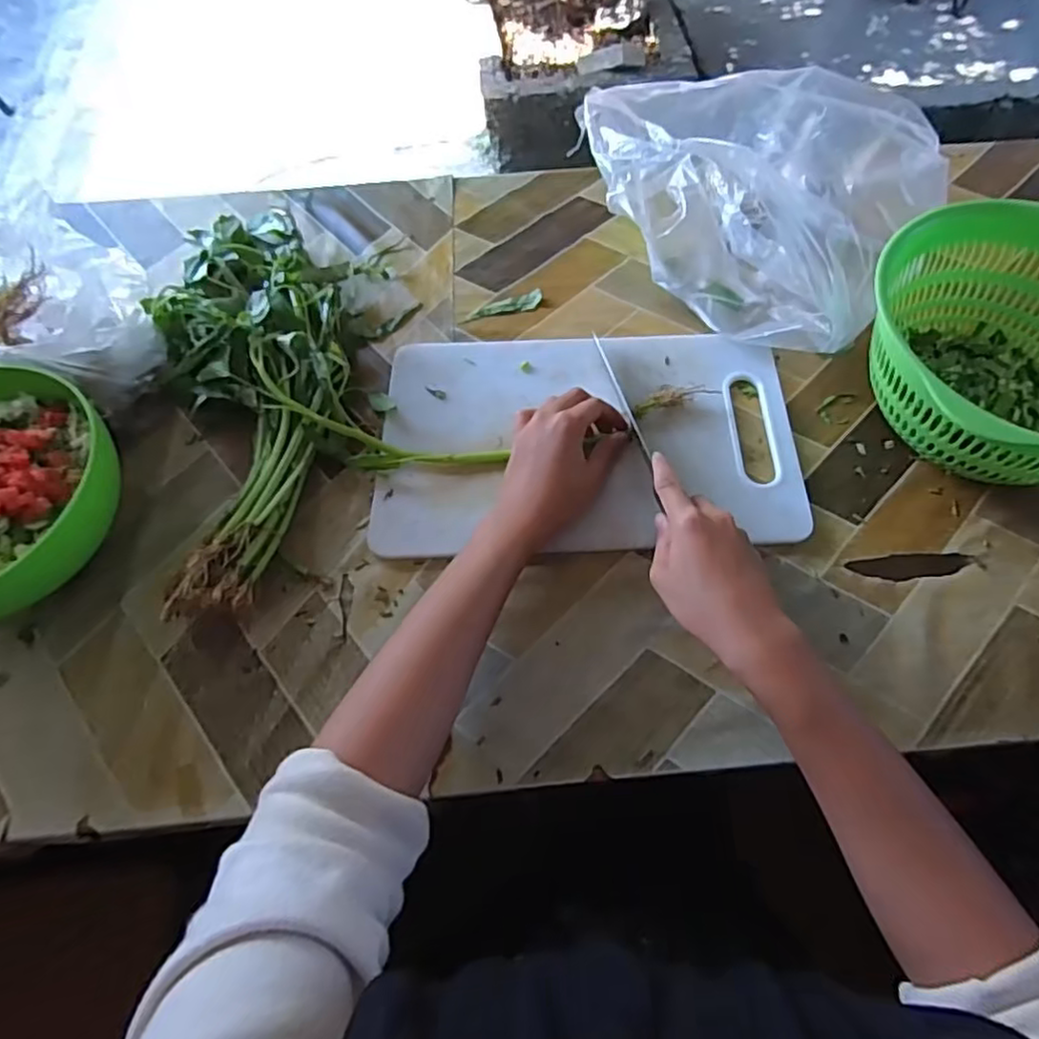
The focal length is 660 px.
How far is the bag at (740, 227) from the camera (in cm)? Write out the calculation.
Edge pixels: (595, 166), (947, 166)
Actual size ≈ 30.8 cm
Size in the image = 947 − 595 = 352 px
Distance from the camera = focal length × actual size ÷ size in the image = 660 × 30.8 ÷ 352 = 57.8 cm
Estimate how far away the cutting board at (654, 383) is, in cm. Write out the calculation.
Edge pixels: (375, 483), (800, 466)
Actual size ≈ 34.4 cm
Size in the image = √((800 − 375)² + (483 − 466)²) = 425 px
Distance from the camera = focal length × actual size ÷ size in the image = 660 × 34.4 ÷ 425 = 53.4 cm
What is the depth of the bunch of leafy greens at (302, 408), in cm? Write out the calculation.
Edge pixels: (385, 292), (166, 599)
Actual size ≈ 30.5 cm
Size in the image = √((385 − 166)² + (599 − 292)²) = 377 px
Distance from the camera = focal length × actual size ÷ size in the image = 660 × 30.5 ÷ 377 = 53.4 cm
